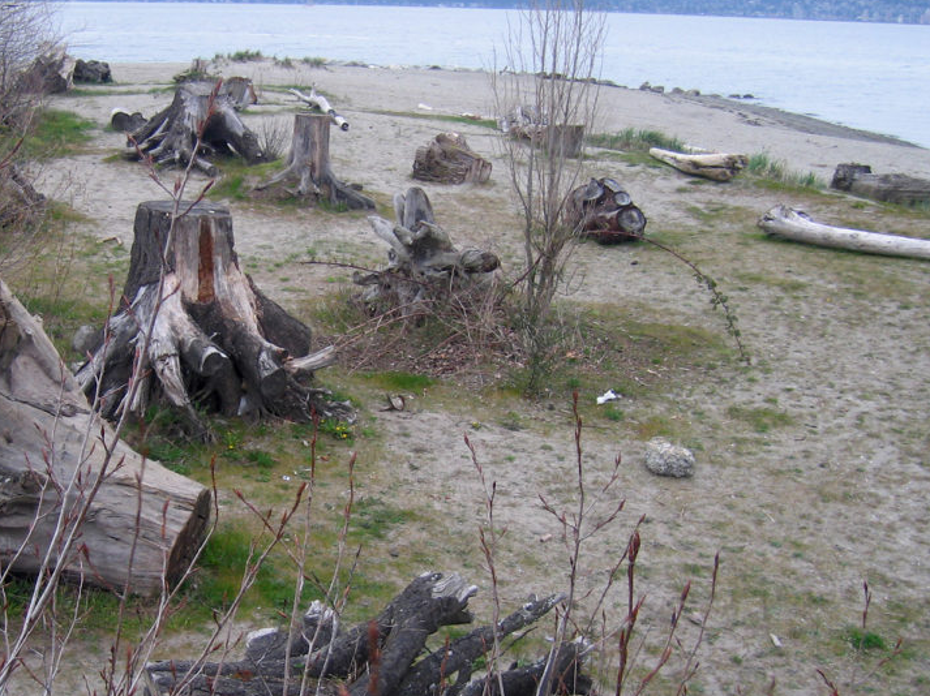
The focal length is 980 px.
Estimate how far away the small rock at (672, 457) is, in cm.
630.5
